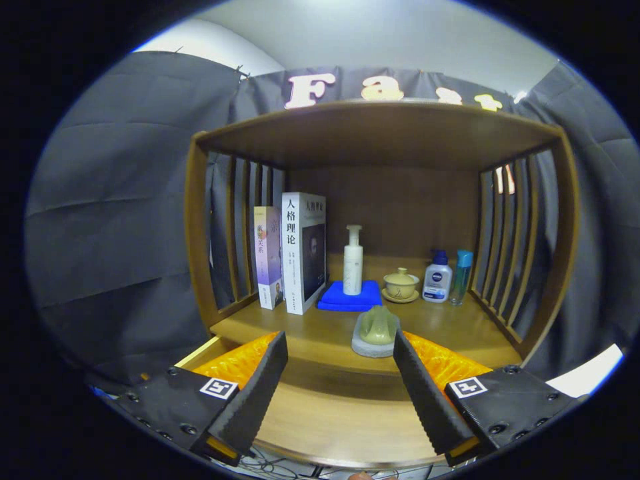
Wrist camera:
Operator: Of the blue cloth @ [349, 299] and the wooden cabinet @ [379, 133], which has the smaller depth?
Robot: The wooden cabinet, I think.
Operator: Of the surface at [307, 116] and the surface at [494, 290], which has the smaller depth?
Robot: The surface at [307, 116], I think.
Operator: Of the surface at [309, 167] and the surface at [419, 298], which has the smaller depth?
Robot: The surface at [419, 298], I think.
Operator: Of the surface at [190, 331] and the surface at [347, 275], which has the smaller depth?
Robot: The surface at [347, 275], I think.
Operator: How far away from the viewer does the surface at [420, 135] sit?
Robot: 268 millimetres from the camera.
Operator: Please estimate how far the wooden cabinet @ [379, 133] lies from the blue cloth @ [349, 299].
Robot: About 363 millimetres.
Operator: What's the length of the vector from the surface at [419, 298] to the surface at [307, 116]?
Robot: It comes to 476 millimetres.
